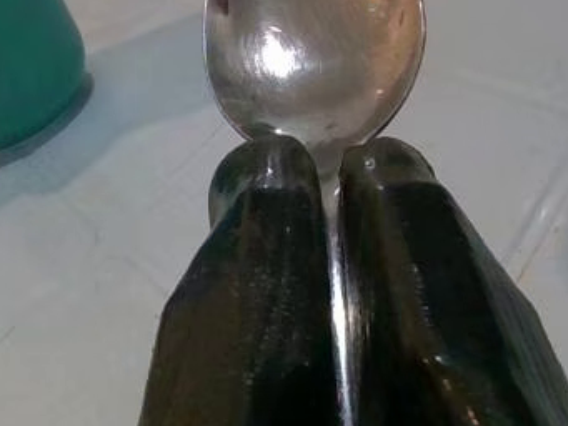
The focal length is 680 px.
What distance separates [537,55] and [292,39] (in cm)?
10.9

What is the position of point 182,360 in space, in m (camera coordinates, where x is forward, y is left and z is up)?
(0.062, 0.009, -0.013)

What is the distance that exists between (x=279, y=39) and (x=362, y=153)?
0.036m

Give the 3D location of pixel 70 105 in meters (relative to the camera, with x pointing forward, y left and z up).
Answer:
(0.268, 0.087, 0.044)

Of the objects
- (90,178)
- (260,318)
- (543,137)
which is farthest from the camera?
(90,178)

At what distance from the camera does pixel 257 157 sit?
9.3 cm

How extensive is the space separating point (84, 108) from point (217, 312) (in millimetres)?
215

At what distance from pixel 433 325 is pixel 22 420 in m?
0.127

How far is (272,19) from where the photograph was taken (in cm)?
11.9

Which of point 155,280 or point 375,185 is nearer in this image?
point 375,185

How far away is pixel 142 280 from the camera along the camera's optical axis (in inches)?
7.08

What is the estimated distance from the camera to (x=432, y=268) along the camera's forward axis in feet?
0.224

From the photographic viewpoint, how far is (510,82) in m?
0.193

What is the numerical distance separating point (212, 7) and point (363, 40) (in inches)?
1.18

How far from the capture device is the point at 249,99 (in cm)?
11.9

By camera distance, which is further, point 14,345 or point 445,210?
point 14,345

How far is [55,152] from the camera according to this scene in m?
0.245

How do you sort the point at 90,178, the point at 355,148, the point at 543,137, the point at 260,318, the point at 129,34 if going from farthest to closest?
the point at 129,34 → the point at 90,178 → the point at 543,137 → the point at 355,148 → the point at 260,318

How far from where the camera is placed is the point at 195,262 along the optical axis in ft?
0.245

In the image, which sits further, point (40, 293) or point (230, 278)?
point (40, 293)

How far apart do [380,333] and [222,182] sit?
0.111ft

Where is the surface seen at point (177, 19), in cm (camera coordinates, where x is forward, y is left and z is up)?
(29.7, 4.9, 8.8)

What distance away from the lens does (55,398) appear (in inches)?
6.34
